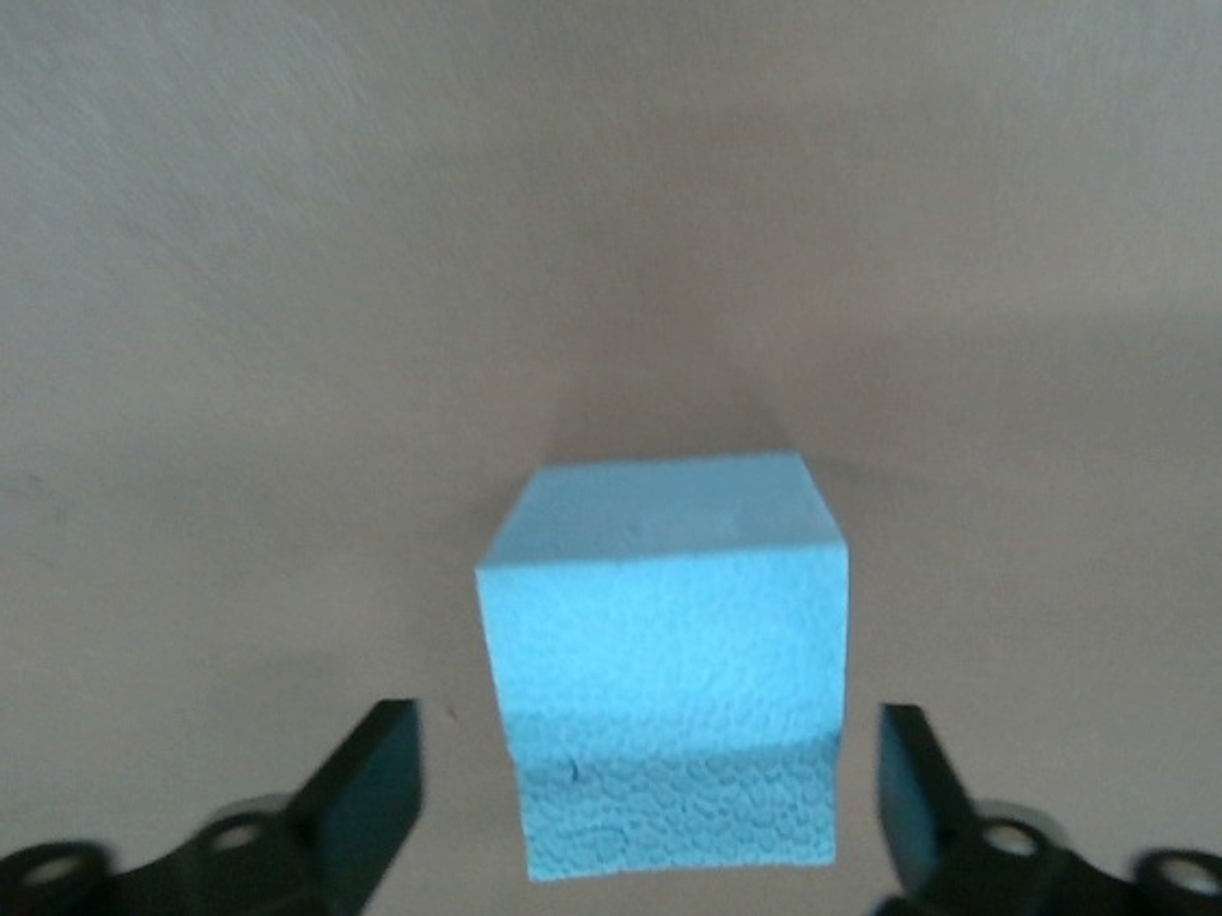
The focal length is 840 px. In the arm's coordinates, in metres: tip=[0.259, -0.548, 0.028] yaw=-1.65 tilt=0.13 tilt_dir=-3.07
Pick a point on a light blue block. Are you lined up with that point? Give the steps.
Light blue block: pixel (663, 598)
Where the gripper would land: (648, 757)
Offset right in the image ≈ 0.005 m
Offset up in the image ≈ 0.043 m
Image right, in the arm's axes = (cos(yaw), sin(yaw)) = (cos(-1.65), sin(-1.65)) = (-0.079, -0.997)
Image up, in the arm's axes = (-sin(yaw), cos(yaw)) = (0.997, -0.079)
Move = offset right × image right + offset up × image up = 0.005 × (-0.079, -0.997) + 0.043 × (0.997, -0.079) = (0.042, -0.008) m
Target = tip + move = (0.259, -0.548) + (0.042, -0.008) = (0.301, -0.556) m
Length of the move = √(0.042² + (-0.008)²) = 0.043 m
Lined up (within 0.02 m)? 0.043 ≥ 0.02, so no
